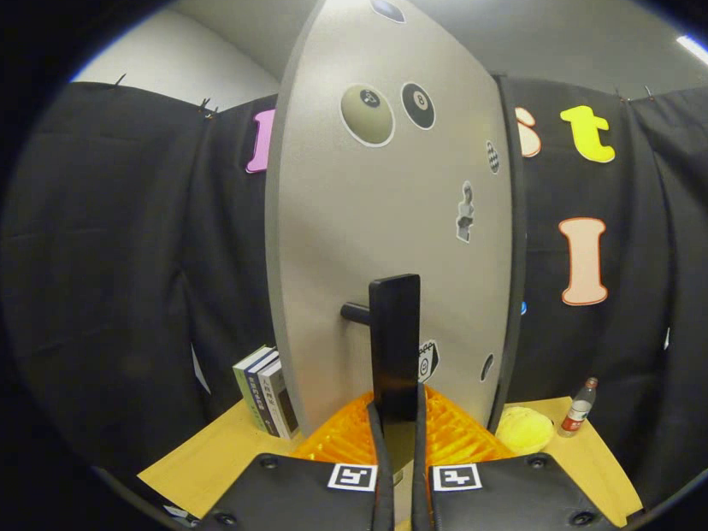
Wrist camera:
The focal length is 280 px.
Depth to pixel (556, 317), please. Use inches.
23.6in
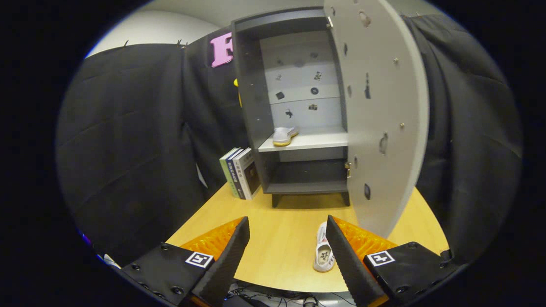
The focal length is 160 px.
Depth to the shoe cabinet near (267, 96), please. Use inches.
29.1in
